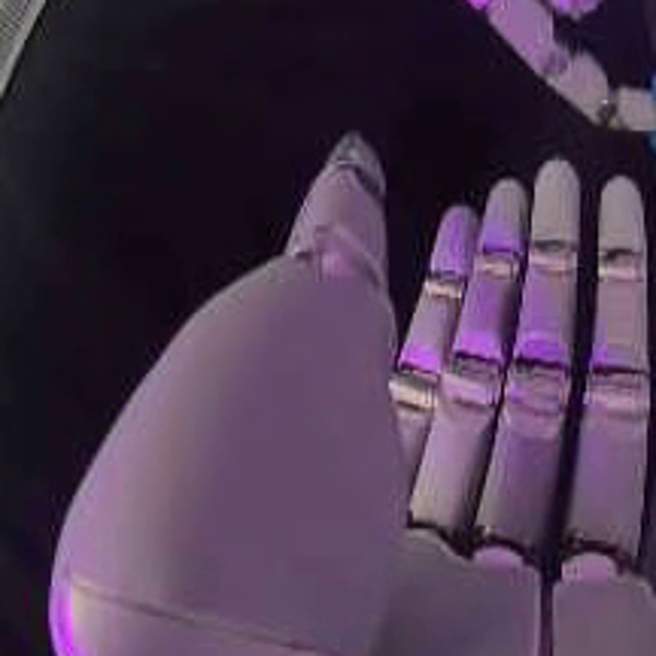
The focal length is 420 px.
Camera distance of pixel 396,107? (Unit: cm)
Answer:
54.1 centimetres
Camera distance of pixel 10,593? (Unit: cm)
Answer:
55.8 centimetres
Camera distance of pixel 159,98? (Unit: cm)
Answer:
62.6 centimetres
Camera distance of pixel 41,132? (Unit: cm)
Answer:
68.3 centimetres
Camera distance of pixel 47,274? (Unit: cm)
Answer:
62.2 centimetres
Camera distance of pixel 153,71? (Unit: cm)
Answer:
64.0 centimetres
